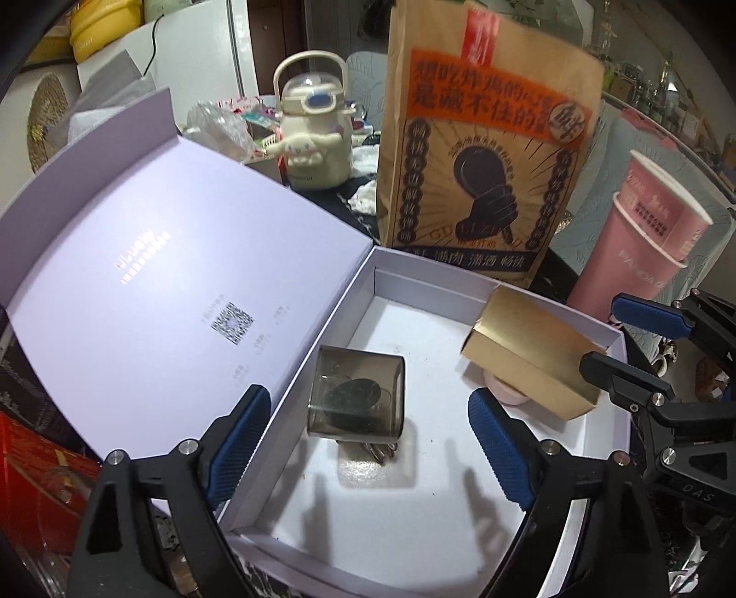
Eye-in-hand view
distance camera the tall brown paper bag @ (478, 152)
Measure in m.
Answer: 0.157 m.
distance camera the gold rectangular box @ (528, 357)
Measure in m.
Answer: 0.148 m.
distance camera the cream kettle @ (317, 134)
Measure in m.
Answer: 0.283 m.
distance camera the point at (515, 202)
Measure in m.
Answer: 0.184 m.
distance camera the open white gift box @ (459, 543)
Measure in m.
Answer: 0.131 m.
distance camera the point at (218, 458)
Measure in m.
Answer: 0.066 m.
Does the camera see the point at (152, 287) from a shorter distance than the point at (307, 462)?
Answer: Yes.
